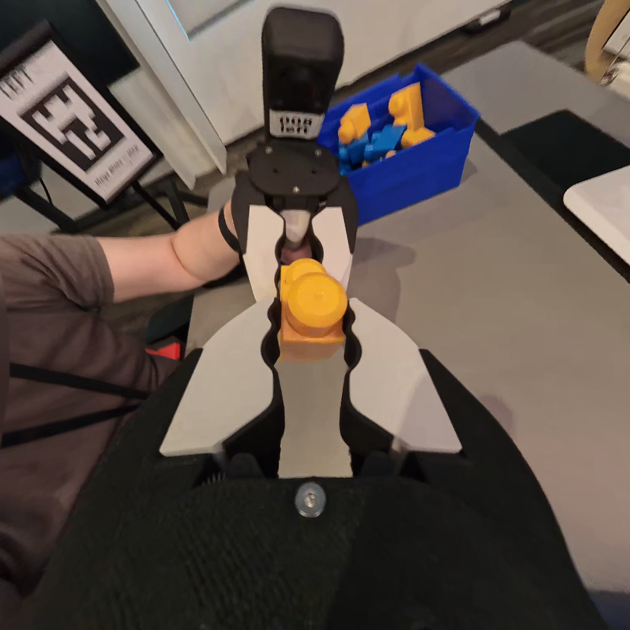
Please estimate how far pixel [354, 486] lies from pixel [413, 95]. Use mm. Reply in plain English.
The 3D distance between pixel [354, 486] and pixel [413, 95] comes to 566 millimetres.
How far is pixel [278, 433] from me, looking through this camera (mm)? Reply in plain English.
The scene depth at pixel [278, 433] is 77 millimetres.
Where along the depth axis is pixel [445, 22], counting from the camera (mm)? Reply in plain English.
Pixel [445, 22] lies at roughly 2090 millimetres from the camera.
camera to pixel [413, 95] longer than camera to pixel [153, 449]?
Yes
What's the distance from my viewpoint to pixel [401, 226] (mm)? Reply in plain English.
Relative to the camera, pixel [401, 226] sits at a depth of 417 millimetres.
